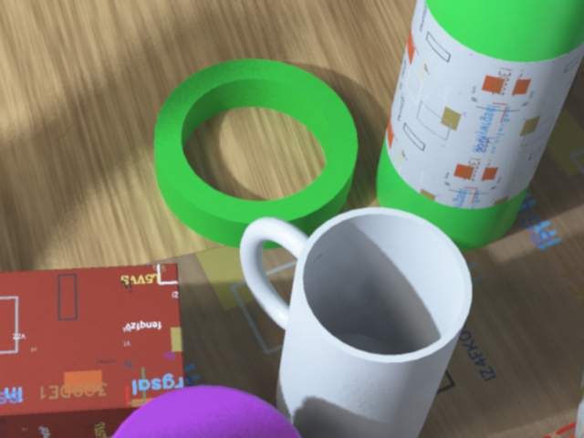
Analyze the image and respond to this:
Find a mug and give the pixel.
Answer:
(369,307)

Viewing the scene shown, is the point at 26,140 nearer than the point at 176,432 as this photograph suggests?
No

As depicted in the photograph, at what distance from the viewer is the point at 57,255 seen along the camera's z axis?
63.8cm

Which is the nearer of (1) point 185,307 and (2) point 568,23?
(2) point 568,23

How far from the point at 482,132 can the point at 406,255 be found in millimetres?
66

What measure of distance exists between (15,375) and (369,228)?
0.514ft

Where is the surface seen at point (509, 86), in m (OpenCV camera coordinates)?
(0.091, -0.056, 0.544)

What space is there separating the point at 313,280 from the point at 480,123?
0.328 ft

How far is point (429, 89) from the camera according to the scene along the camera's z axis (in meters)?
0.570

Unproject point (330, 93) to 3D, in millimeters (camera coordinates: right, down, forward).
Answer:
(20, -65, 675)

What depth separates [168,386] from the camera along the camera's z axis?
1.731 feet

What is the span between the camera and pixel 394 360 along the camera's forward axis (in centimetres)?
49.9

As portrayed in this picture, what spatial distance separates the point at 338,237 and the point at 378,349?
0.323 feet

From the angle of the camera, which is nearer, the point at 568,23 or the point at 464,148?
the point at 568,23

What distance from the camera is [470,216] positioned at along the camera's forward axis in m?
0.630

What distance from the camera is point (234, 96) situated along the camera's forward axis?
0.686 meters

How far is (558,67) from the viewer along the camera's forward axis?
0.542 m

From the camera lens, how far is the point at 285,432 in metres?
0.491
